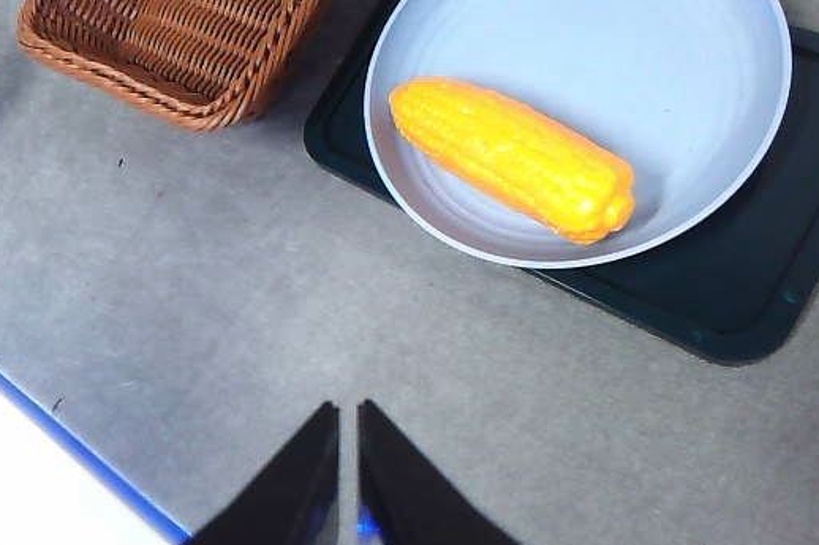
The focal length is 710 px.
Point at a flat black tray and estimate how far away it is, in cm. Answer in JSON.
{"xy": [745, 267], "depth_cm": 31.6}
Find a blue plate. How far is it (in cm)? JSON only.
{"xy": [664, 2], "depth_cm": 36.6}
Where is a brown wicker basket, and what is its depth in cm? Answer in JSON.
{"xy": [166, 41], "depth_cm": 47.3}
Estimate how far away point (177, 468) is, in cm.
38.6
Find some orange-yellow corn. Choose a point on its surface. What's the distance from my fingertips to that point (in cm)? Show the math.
Where the fingertips would meet: pixel (350, 421), depth ≈ 12.3 cm
Orange-yellow corn: pixel (511, 158), depth ≈ 32.2 cm
Ahead = object depth - fingertip depth = 32.2 - 12.3 = 19.9 cm
Right of the fingertips ≈ 7.4 cm
Down from the fingertips ≈ -7.1 cm
Total distance = √(ahead² + right² + down²) = √(19.9² + 7.4² + (-7.1)²) = 22.4 cm
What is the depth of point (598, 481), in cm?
31.4
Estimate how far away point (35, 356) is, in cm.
44.3
